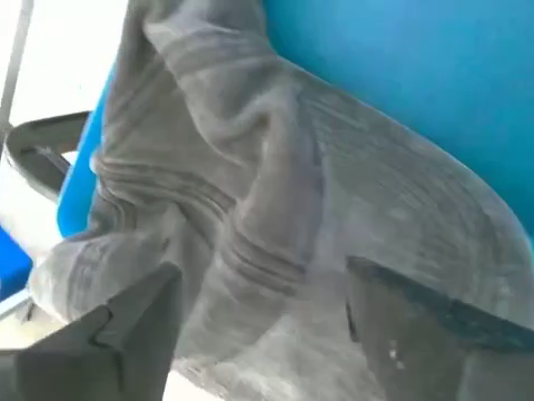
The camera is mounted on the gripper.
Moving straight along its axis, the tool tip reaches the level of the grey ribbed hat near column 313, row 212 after 2.2 centimetres.
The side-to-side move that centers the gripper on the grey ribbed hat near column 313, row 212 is 2.0 centimetres right.
